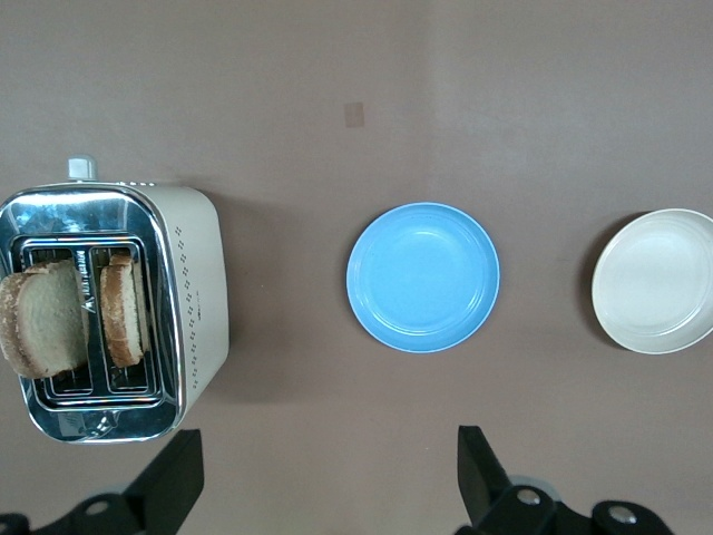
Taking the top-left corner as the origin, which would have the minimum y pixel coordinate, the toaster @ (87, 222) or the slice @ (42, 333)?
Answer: the toaster
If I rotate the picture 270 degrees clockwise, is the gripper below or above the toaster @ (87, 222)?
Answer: above
